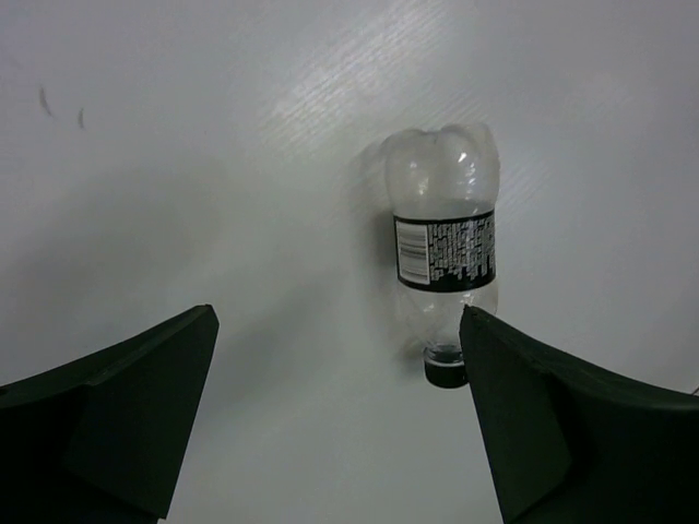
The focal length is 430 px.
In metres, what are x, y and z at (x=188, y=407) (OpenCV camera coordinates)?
(-0.049, 0.043, 0.127)

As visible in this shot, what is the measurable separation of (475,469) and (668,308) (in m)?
0.209

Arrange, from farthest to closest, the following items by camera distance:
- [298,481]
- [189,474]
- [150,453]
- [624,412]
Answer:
[298,481]
[189,474]
[150,453]
[624,412]

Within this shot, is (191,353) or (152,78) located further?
(152,78)

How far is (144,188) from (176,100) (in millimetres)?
49

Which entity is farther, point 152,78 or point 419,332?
point 419,332

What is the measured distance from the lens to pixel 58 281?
0.224m

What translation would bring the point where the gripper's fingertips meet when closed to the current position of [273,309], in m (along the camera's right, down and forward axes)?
(-0.042, 0.010, 0.110)

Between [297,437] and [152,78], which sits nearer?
[152,78]

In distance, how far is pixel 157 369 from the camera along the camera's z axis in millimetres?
107

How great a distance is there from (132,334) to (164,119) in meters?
0.120

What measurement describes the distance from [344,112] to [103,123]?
0.415 feet

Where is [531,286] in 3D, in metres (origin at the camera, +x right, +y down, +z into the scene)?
(0.128, 0.017, 0.308)

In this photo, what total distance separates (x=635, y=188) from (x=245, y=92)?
0.284 meters

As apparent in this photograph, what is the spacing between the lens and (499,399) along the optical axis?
0.364 feet

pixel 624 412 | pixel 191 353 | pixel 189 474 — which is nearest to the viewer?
pixel 624 412

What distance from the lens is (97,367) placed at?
9.0 centimetres

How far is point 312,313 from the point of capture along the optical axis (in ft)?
0.877

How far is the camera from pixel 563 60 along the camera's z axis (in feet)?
0.907

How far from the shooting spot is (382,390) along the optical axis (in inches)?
11.53

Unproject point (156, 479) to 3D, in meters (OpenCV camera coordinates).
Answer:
(-0.049, 0.055, 0.106)

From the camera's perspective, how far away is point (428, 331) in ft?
0.828

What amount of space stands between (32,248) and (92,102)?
81 mm

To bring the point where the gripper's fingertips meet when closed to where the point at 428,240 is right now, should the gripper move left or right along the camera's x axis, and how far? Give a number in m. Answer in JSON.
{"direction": "right", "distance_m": 0.046}

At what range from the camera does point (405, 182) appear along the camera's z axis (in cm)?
22.4

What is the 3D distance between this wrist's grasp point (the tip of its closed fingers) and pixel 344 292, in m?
0.120

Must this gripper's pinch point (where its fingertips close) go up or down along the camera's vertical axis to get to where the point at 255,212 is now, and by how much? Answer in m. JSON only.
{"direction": "up", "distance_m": 0.047}
